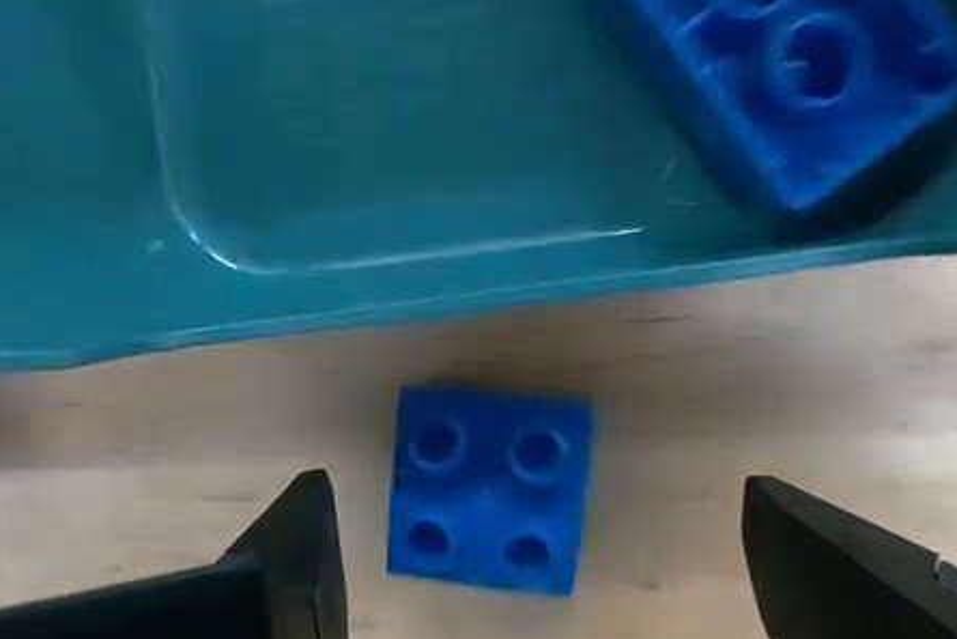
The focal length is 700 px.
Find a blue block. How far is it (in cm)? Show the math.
Location: (491, 487)
Edge pixels: (476, 585), (500, 391)
Apparent size = √((500 - 476)² + (585 - 391)²) = 195 px
Actual size ≈ 3.4 cm
Distance from the camera = focal length · actual size / apparent size = 700 · 3.4 / 195 = 12.2 cm
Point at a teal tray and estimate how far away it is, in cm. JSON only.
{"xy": [289, 190], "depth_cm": 13.4}
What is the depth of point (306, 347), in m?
0.14
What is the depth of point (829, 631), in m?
0.08
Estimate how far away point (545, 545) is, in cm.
12.1
